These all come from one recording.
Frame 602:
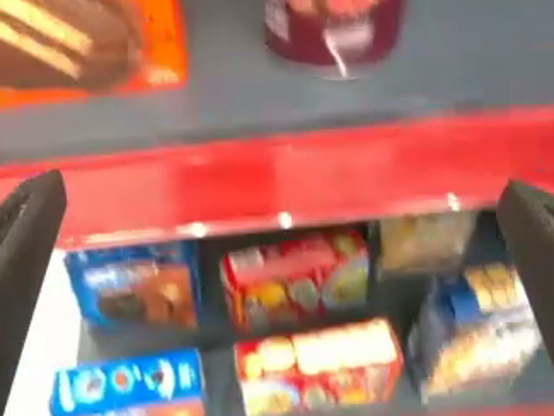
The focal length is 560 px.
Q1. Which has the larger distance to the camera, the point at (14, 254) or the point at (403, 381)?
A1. point at (403, 381)

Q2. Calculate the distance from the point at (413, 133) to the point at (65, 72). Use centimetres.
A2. 15.0

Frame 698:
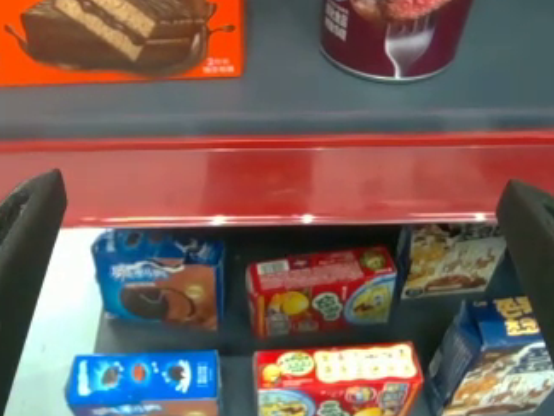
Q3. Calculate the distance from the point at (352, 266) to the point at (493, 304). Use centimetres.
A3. 14.1

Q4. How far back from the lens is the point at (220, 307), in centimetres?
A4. 59.8

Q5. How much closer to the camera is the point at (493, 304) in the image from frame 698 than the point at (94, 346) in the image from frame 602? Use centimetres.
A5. 11.7

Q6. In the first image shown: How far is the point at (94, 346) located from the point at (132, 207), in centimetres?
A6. 40.4

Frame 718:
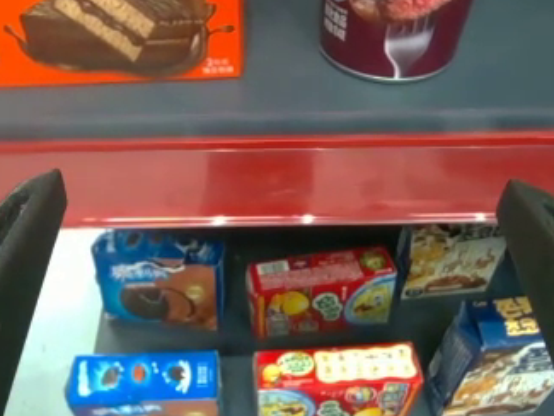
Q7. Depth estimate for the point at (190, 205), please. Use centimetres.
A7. 24.4

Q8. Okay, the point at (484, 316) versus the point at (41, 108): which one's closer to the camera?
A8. point at (41, 108)

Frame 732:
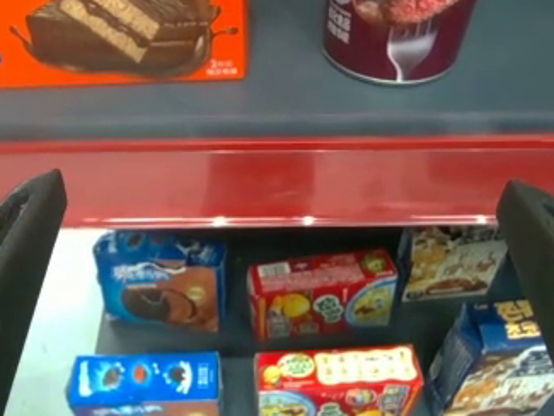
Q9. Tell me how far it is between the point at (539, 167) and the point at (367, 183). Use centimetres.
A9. 7.2

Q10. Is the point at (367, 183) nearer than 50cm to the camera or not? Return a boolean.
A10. True

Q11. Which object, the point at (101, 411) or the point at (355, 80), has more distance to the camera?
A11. point at (101, 411)

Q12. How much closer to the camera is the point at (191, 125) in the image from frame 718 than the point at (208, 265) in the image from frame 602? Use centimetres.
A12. 36.7

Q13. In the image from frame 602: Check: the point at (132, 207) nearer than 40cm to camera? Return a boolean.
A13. True

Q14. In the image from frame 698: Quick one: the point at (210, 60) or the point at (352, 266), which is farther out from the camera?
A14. point at (352, 266)

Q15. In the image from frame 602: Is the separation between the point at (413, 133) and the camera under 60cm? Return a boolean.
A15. True

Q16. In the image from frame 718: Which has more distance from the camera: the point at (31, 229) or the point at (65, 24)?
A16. point at (65, 24)

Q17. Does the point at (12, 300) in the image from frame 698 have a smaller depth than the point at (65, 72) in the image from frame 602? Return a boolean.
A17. True

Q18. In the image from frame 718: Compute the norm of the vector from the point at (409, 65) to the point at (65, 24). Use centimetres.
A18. 15.0

